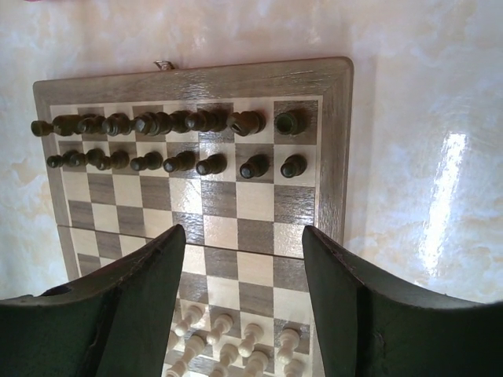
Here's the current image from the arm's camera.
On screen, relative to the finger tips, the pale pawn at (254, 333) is lower.
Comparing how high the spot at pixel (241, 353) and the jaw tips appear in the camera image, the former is lower.
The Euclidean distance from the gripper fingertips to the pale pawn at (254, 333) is 15.6 centimetres.
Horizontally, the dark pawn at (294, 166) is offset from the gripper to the right.
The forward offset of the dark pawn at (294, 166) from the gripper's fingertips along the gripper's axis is 5.8 centimetres.
